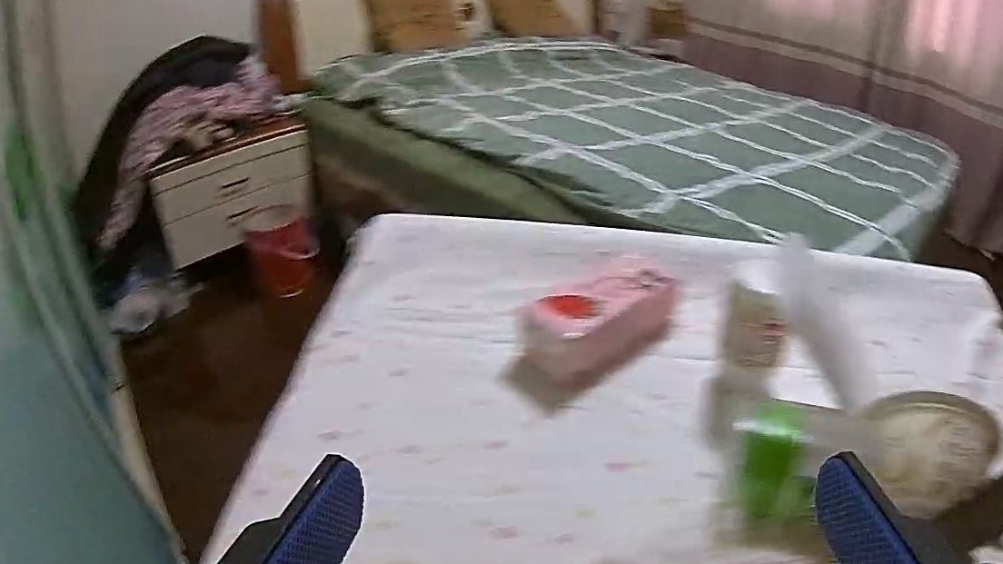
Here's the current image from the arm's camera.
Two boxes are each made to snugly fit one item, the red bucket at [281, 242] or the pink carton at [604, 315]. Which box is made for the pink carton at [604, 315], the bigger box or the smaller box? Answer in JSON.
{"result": "the smaller box"}
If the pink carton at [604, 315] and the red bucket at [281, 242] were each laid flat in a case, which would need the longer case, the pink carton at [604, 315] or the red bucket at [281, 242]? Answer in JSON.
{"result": "the red bucket"}
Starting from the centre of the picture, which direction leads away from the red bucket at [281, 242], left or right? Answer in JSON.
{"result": "right"}
